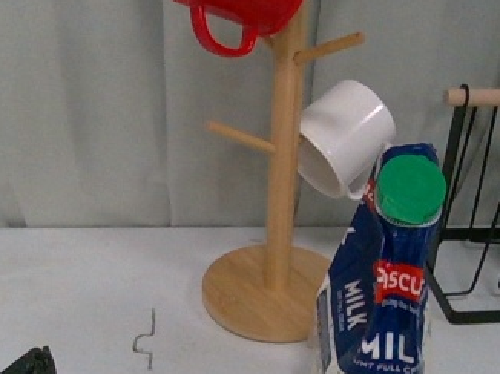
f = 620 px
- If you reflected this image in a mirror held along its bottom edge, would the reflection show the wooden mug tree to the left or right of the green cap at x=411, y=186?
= left
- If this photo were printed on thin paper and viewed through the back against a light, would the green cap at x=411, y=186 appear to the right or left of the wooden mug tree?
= left
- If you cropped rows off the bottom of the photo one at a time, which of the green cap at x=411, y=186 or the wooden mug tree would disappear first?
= the wooden mug tree
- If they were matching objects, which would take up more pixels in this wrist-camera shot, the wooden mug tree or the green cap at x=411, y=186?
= the green cap
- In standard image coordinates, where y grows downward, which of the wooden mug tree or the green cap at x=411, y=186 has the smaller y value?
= the green cap
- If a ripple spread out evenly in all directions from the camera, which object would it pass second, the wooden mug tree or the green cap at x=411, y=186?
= the wooden mug tree
